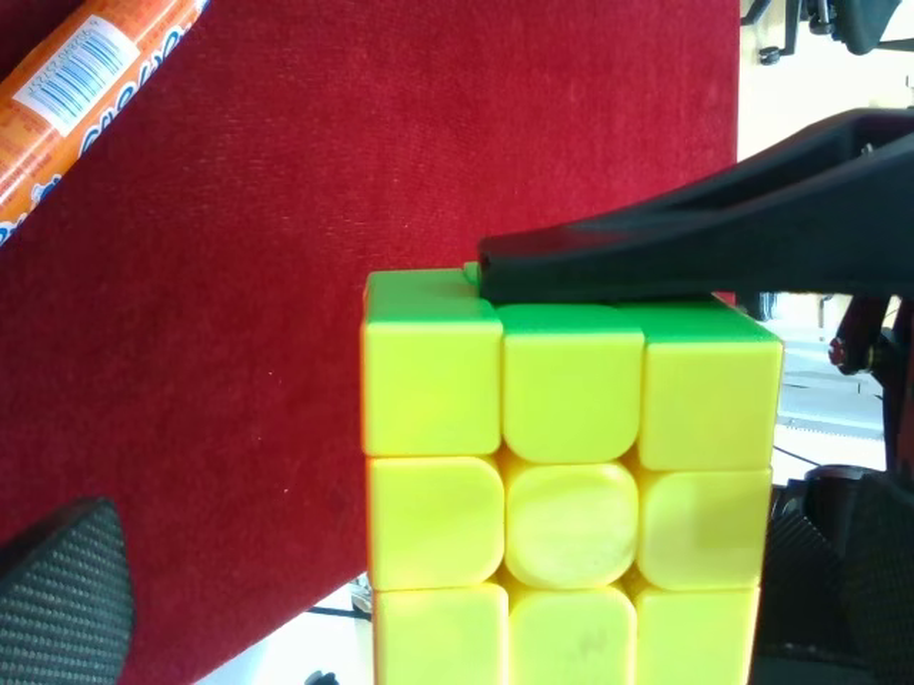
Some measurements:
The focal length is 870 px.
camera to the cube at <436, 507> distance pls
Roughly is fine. roughly 12 centimetres
